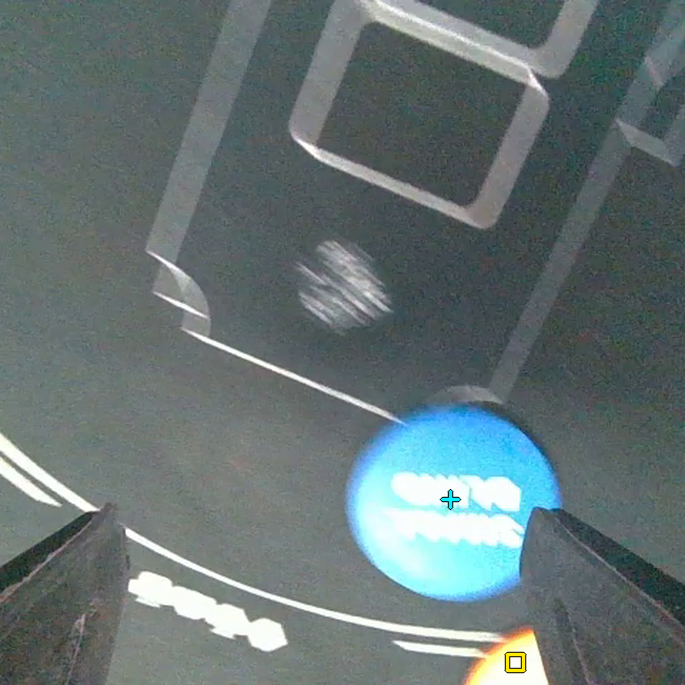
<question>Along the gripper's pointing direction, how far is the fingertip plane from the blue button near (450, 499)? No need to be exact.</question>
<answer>For the fingertips to be even with the blue button near (450, 499), the arm must advance 3 centimetres.</answer>
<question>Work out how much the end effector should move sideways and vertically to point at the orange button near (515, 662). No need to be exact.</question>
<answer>Pointing the fingers straight at the orange button near (515, 662) calls for a shift of 5 centimetres right and 6 centimetres down.</answer>
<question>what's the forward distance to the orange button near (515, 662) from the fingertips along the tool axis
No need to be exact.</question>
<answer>In the pointing direction, the distance still to close between the jaws and the orange button near (515, 662) is 2 centimetres.</answer>
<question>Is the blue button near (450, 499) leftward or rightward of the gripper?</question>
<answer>The lateral correction needed for the blue button near (450, 499) is to the right.</answer>
